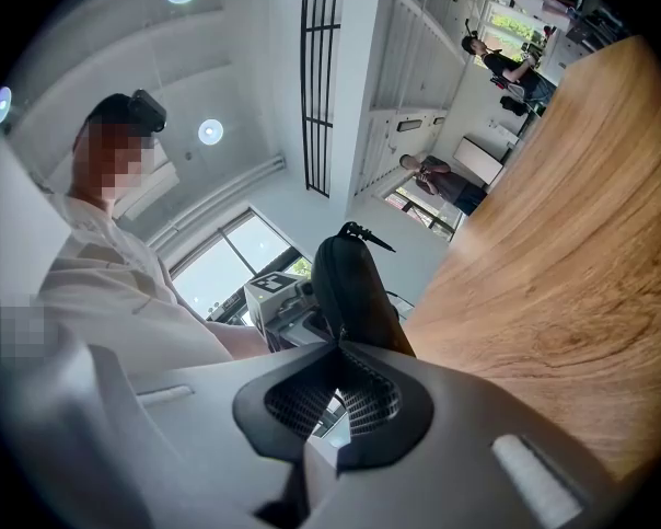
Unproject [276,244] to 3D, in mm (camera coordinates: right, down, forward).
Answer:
(-1097, -397, 3263)

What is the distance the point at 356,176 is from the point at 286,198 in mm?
1644

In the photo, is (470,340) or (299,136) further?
(299,136)

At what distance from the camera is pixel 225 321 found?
100.57 inches

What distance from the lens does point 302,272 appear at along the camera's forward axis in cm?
304.6

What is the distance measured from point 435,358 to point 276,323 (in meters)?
0.311

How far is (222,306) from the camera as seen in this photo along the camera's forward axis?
2.647 meters

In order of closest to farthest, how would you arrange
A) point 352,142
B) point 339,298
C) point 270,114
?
point 339,298
point 352,142
point 270,114

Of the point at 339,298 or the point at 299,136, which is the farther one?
the point at 299,136

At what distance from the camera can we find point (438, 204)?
3.703m

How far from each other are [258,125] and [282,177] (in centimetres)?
132.9

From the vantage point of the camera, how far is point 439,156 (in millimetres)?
4255

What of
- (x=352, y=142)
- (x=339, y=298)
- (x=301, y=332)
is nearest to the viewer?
(x=339, y=298)

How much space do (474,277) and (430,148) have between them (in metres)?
6.458

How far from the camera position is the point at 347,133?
189.0 cm

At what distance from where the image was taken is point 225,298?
9.026ft

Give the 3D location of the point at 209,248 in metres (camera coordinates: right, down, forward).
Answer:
(-2.640, -0.351, 3.184)

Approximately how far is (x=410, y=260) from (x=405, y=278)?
39.4cm

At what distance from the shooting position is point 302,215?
324.9cm

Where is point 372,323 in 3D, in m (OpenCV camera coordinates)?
(0.031, 0.045, 0.118)

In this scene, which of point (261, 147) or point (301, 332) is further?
point (261, 147)

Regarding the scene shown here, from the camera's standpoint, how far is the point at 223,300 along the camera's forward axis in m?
2.722

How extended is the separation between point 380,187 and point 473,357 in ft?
13.382
